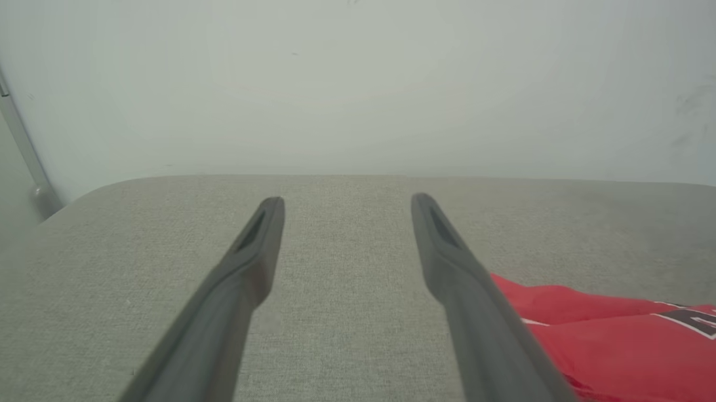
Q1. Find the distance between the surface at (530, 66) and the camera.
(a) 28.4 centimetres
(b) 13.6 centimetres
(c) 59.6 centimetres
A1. (c)

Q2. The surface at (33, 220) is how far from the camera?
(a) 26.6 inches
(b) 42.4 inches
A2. (a)

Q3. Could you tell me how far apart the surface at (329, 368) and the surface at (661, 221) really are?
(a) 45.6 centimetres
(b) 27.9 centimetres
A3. (a)

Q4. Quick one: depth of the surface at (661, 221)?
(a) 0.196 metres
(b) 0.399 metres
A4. (b)

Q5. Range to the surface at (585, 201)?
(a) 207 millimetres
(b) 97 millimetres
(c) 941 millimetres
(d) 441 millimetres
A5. (d)

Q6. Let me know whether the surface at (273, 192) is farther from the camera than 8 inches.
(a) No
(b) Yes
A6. (b)

